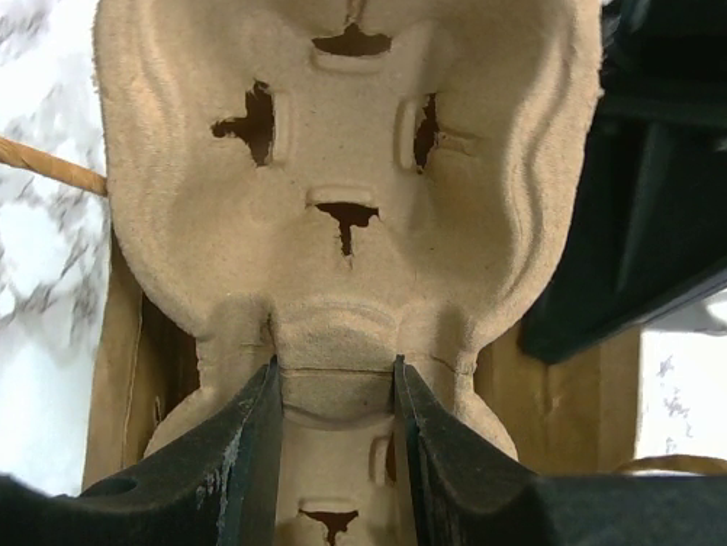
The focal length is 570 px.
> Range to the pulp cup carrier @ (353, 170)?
around 15.6 centimeters
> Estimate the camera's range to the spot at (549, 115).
around 12.4 centimeters
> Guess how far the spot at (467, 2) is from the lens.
around 12.8 centimeters
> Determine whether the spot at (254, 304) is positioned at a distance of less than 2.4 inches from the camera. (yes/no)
no
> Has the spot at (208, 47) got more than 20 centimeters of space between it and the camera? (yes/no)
no
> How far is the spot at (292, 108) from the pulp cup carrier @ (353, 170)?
around 2.2 centimeters
